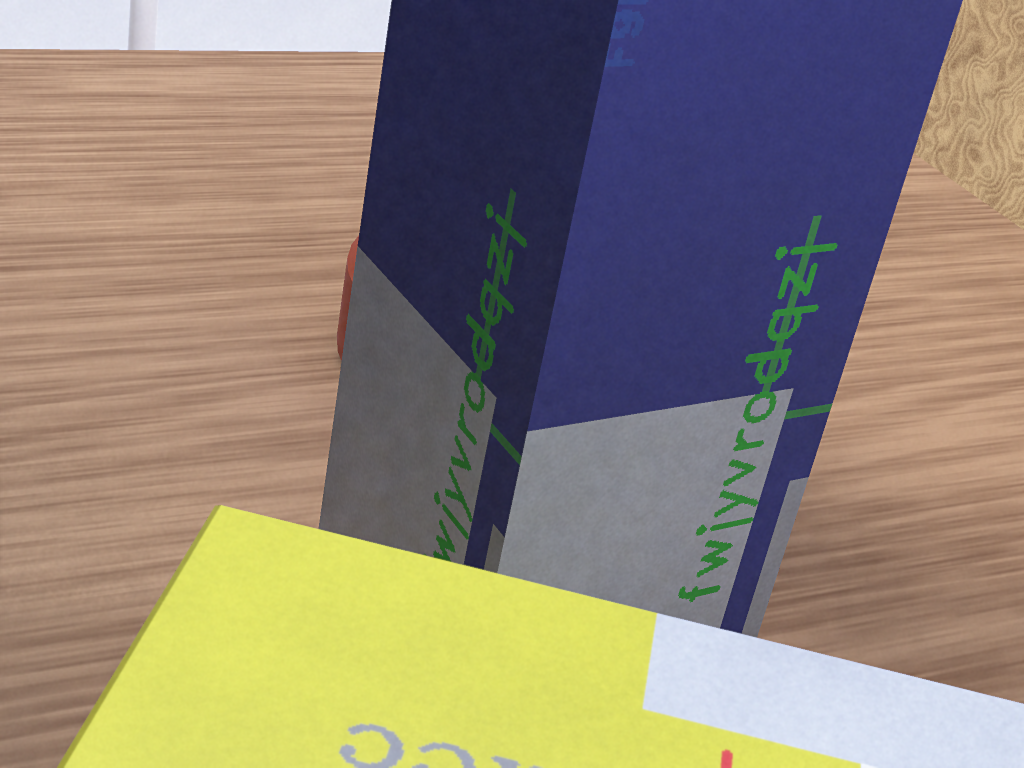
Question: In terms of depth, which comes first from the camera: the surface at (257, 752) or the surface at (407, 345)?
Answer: The surface at (257, 752).

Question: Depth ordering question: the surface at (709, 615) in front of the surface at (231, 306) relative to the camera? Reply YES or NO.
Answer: YES.

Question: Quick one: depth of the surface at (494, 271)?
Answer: 267 mm.

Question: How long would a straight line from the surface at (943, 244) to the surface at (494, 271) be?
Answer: 424 mm.

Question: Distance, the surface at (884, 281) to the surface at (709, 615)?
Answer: 321 mm.

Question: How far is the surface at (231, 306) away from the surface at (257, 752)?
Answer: 389 mm.

